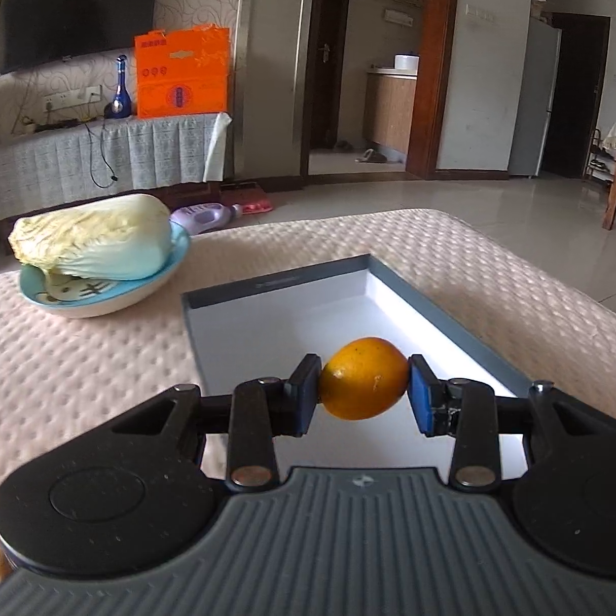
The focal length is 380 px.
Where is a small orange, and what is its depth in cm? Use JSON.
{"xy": [364, 378], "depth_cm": 13.5}
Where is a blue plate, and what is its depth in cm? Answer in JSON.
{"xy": [105, 301], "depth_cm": 27.4}
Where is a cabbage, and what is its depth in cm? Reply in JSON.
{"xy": [118, 237], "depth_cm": 30.2}
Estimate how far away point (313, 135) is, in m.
3.325
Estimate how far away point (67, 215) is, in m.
0.295
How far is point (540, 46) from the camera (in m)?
2.597
